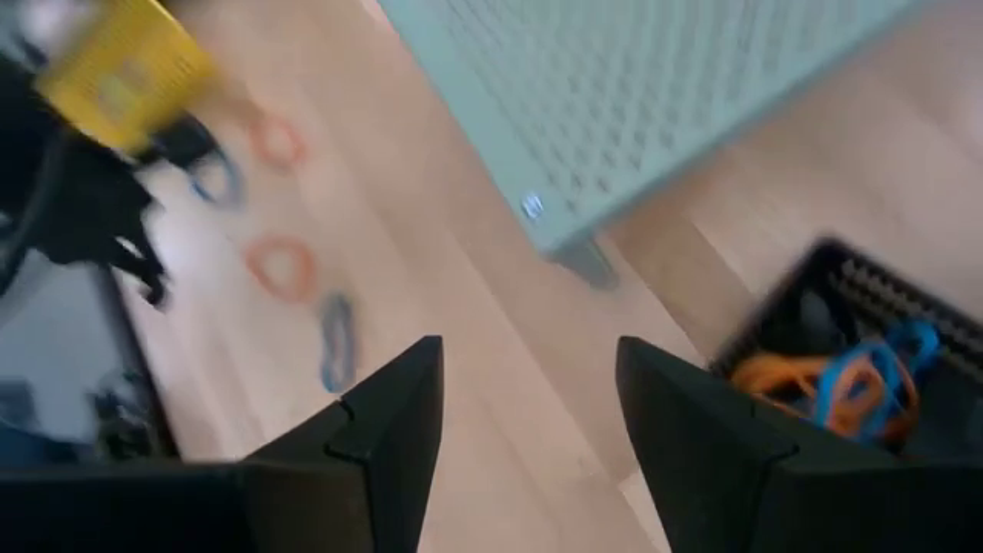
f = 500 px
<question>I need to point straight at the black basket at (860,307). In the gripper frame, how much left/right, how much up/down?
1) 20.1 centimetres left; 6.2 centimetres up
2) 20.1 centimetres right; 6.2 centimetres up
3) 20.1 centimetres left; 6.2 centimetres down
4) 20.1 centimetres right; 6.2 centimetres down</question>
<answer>4) 20.1 centimetres right; 6.2 centimetres down</answer>
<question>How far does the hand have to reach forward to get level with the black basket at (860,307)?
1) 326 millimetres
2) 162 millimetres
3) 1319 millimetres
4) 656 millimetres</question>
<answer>2) 162 millimetres</answer>
